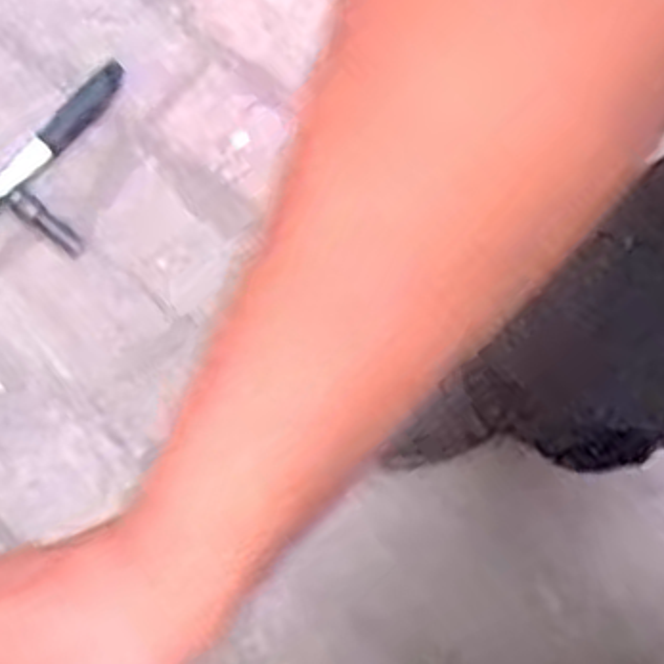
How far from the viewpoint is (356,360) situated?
397 millimetres

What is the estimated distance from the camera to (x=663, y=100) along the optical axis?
37.4 centimetres

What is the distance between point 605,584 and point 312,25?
581 millimetres

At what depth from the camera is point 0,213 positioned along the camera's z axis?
1.195 m

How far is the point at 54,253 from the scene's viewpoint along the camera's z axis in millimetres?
1217

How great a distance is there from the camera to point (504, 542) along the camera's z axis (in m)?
1.179

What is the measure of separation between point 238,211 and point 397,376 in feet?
2.943

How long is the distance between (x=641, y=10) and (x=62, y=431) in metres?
0.856

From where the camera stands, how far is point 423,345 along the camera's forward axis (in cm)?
39.9

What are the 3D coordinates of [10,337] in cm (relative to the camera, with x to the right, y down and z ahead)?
(-28.1, 0.6, 118.5)

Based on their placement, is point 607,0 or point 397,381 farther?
point 397,381

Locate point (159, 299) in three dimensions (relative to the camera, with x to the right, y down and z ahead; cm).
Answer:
(-15.5, -2.9, 123.4)

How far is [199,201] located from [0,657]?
0.899 meters

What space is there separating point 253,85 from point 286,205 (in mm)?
919

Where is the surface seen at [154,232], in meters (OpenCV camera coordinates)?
(-0.163, -0.091, 1.252)

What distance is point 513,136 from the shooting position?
0.371 meters

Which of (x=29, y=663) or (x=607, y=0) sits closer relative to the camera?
(x=607, y=0)

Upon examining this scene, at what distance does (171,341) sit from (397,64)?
32.11 inches

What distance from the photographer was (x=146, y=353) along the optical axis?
1184 mm

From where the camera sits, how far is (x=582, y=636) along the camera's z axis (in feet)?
3.891
